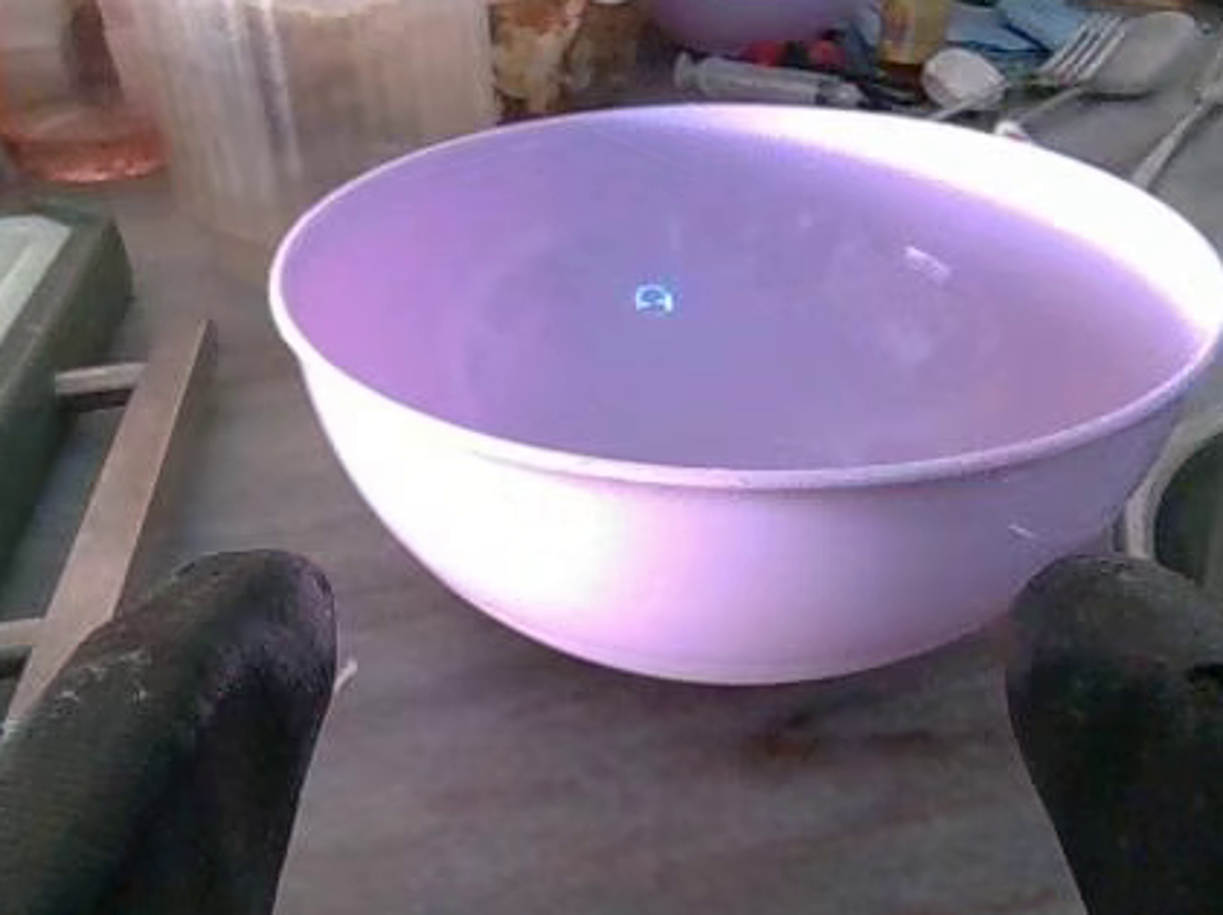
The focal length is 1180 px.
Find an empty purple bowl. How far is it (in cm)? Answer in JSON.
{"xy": [750, 381], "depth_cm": 22.8}
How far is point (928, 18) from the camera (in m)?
0.460
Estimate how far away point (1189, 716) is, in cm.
7.3
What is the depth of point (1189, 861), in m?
0.072
